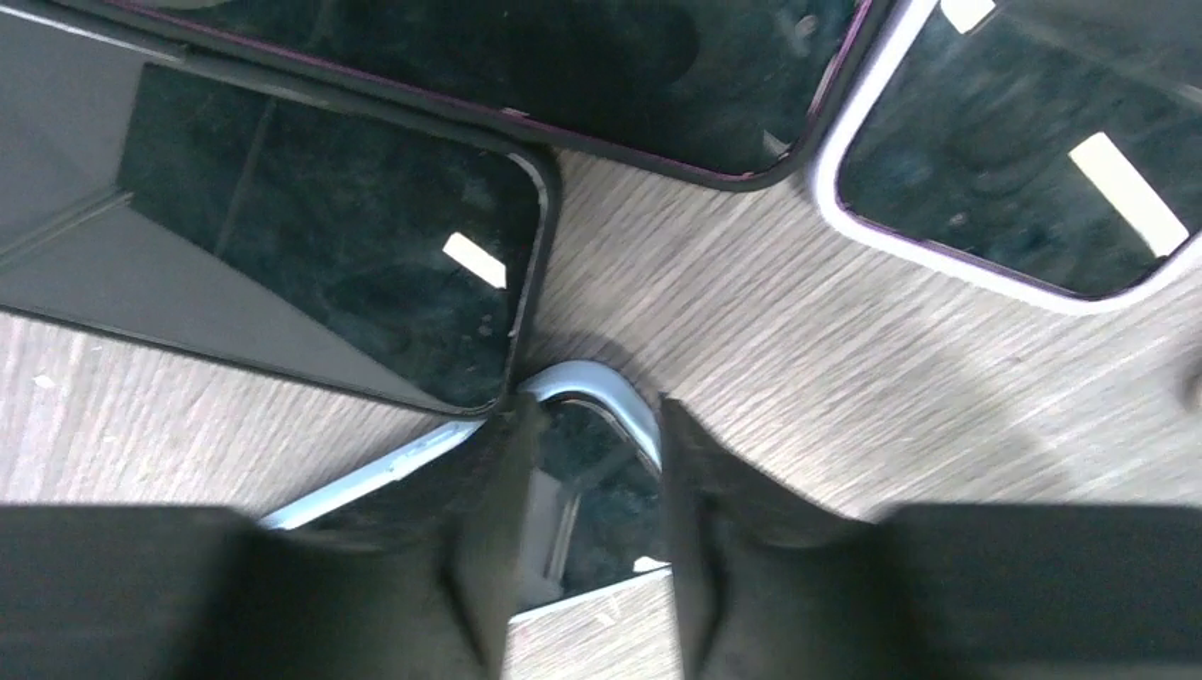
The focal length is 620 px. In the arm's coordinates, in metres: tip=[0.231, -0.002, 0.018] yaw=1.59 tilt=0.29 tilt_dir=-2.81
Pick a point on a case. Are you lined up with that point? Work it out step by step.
Case: pixel (691, 88)
Spot straight below the gripper: (593, 401)
Error right in the picture ≈ 0.017 m
Error up in the picture ≈ 0.075 m
Picture right, in the arm's axes = (cos(yaw), sin(yaw)) = (cos(1.59), sin(1.59)) = (-0.019, 1.000)
Picture up, in the arm's axes = (-sin(yaw), cos(yaw)) = (-1.000, -0.019)
Move = error right × picture right + error up × picture up = 0.017 × (-0.019, 1.000) + 0.075 × (-1.000, -0.019) = (-0.075, 0.016) m
New position = tip + move = (0.231, -0.002) + (-0.075, 0.016) = (0.156, 0.014) m
Length of the move = √((-0.075)² + 0.016²) = 0.077 m
Lined up (within 0.02 m)? 0.077 ≥ 0.02, so no
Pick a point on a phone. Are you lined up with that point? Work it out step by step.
Phone: pixel (268, 225)
Spot straight below the gripper: (593, 401)
Error right in the picture ≈ -0.068 m
Error up in the picture ≈ 0.046 m
Picture right, in the arm's axes = (cos(yaw), sin(yaw)) = (cos(1.59), sin(1.59)) = (-0.019, 1.000)
Picture up, in the arm's axes = (-sin(yaw), cos(yaw)) = (-1.000, -0.019)
Move = error right × picture right + error up × picture up = -0.068 × (-0.019, 1.000) + 0.046 × (-1.000, -0.019) = (-0.045, -0.069) m
New position = tip + move = (0.231, -0.002) + (-0.045, -0.069) = (0.186, -0.071) m
Length of the move = √((-0.045)² + (-0.069)²) = 0.082 m
Lined up (within 0.02 m)? 0.082 ≥ 0.02, so no
